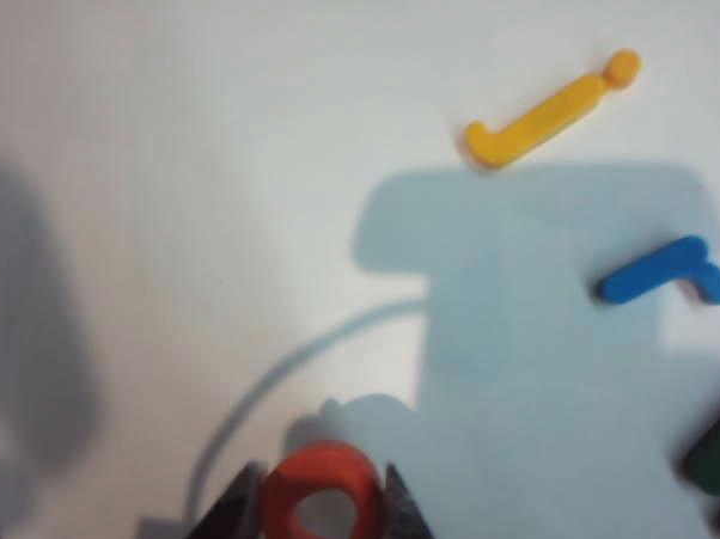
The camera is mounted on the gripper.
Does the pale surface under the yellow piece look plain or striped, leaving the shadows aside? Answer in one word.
Plain
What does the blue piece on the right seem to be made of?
Probably plastic
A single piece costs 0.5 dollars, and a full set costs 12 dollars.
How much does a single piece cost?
0.5 dollars
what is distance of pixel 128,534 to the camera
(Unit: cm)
14.9 centimetres
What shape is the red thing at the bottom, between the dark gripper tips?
It is a rounded ring with a hole in the middle.
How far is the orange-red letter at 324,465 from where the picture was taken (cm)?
10.1 centimetres
